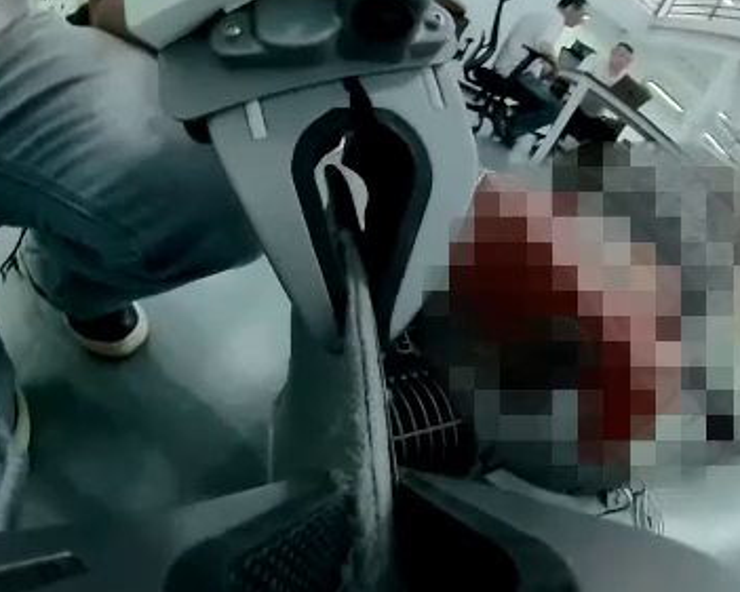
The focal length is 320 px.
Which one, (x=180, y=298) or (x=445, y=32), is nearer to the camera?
(x=445, y=32)

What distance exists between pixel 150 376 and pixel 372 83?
1.693 feet

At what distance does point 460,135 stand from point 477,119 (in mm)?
2594

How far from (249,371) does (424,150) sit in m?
0.47

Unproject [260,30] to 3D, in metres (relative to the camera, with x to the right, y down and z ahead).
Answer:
(-0.034, -0.082, 0.081)

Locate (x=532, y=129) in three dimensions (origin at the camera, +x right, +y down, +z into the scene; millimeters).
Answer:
(1107, -1168, 1926)

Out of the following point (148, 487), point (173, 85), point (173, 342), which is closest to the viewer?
point (173, 85)

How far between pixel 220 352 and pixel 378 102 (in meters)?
0.49

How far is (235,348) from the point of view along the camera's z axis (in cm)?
50.9

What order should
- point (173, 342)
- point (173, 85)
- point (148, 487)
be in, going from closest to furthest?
point (173, 85), point (148, 487), point (173, 342)

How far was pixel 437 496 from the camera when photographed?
82mm

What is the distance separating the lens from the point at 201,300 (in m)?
0.55

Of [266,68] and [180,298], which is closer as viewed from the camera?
[266,68]

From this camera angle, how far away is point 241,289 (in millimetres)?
587

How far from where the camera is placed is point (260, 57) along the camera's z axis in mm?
87

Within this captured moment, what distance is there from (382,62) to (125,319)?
1.647 ft

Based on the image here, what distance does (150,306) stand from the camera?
50.4cm

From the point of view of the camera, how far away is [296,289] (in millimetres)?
111

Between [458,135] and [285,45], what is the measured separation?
0.220 ft

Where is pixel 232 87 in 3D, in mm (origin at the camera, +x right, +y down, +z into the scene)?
(-44, -68, 90)

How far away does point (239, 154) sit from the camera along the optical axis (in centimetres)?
9.7

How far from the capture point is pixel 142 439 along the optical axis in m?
0.37
